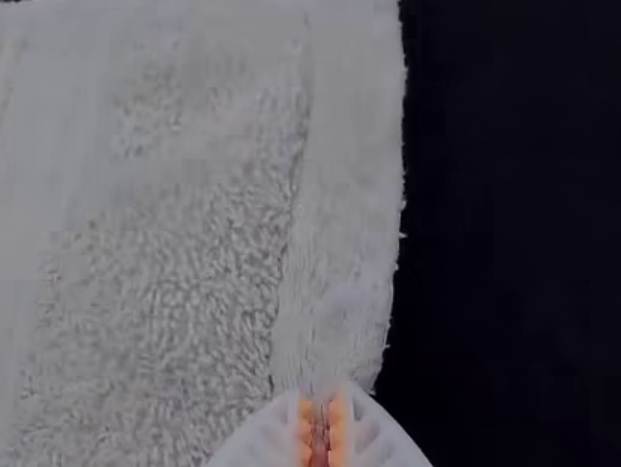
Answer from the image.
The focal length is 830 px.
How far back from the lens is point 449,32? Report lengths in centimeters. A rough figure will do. It's about 17 cm away.
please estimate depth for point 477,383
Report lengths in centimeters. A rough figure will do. Its depth is about 14 cm.
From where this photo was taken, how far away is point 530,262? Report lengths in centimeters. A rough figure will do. Looks like 15 cm.
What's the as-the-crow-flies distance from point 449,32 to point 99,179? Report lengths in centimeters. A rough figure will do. 8 cm or so.
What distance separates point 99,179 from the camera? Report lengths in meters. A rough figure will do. I'd estimate 0.16 m.
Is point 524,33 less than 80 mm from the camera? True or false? False.
